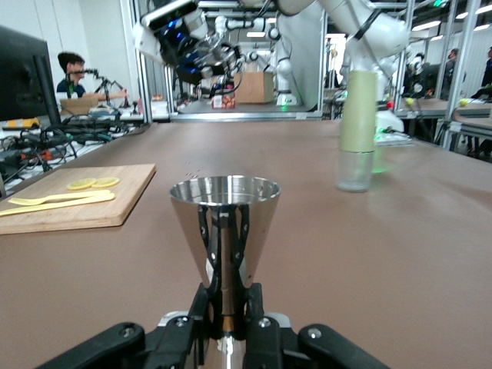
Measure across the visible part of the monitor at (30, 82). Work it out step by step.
True span ≈ 33.7 cm
Edge pixels: (30, 36), (30, 118)
Apparent span = 118 - 36 = 82 px
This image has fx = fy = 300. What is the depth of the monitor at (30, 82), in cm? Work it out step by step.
Distance from the camera = focal length · true span / apparent span = 300 · 33.7 / 82 = 123.3 cm
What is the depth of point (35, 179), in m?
0.72
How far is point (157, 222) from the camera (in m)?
0.49
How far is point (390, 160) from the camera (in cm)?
85.5
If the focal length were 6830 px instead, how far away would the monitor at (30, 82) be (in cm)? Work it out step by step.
Distance from the camera = focal length · true span / apparent span = 6830 · 33.7 / 82 = 2807.0 cm
